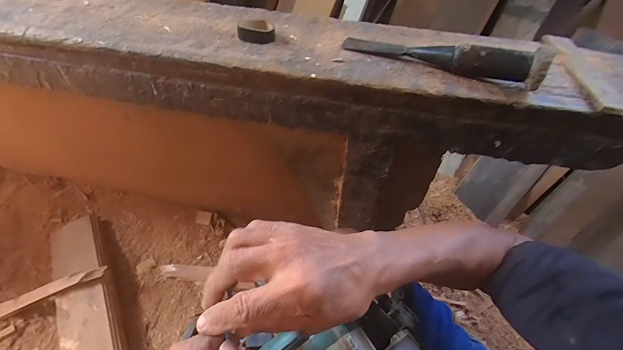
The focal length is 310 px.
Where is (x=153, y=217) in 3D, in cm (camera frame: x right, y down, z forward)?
(-46.1, 12.5, 91.8)

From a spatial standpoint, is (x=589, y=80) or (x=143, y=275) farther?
(x=143, y=275)

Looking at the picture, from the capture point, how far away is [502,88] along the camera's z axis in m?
0.39

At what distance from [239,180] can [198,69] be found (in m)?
0.40

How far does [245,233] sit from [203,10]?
38.8 centimetres

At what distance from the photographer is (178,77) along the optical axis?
1.342 feet

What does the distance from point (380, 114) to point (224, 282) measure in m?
0.28

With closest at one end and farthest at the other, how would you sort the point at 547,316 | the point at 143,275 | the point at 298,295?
the point at 298,295, the point at 547,316, the point at 143,275

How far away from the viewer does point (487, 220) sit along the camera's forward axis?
2.828ft

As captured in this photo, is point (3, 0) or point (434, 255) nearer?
point (434, 255)

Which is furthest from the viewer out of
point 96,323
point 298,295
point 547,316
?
point 96,323

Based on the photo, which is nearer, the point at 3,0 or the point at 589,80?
the point at 589,80

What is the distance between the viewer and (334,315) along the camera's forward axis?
0.781 feet

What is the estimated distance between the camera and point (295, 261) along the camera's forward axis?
0.766 feet

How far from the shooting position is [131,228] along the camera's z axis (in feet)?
2.95

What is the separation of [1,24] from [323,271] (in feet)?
1.72

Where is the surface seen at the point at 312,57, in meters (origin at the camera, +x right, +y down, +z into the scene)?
(0.001, -0.151, 0.402)

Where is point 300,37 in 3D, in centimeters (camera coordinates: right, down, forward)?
(-1.5, -19.3, 43.7)

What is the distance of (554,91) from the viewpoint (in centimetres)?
39.6

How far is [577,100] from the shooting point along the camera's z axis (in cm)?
38.6

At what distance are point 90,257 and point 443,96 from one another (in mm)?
876

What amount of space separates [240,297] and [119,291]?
30.11 inches

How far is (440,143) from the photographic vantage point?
43.1 centimetres
